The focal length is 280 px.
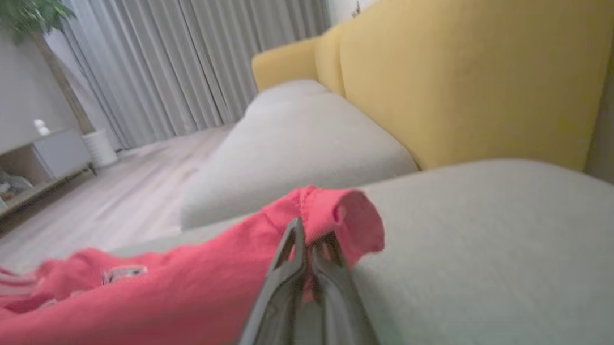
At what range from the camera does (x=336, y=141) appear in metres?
0.695

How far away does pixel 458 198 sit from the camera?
337mm

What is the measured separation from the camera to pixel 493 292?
0.655 ft

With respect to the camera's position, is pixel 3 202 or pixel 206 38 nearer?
pixel 3 202

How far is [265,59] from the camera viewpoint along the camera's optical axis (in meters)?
2.754

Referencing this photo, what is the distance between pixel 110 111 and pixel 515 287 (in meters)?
4.191

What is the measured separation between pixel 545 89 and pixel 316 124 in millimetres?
545

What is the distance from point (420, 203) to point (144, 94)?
12.544 ft

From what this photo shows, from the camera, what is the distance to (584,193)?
0.306 m

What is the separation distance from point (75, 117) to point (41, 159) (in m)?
1.023

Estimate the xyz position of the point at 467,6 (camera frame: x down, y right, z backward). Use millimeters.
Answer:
(-258, 250, -456)

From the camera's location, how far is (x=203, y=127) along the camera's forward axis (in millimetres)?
3583

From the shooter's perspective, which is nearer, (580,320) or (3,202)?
(580,320)

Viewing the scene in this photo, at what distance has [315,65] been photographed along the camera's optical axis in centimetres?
261.6

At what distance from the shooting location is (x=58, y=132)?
90.83 inches

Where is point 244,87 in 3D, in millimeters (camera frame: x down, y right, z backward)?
(-1008, -746, -3458)

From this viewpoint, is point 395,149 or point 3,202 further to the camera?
point 3,202
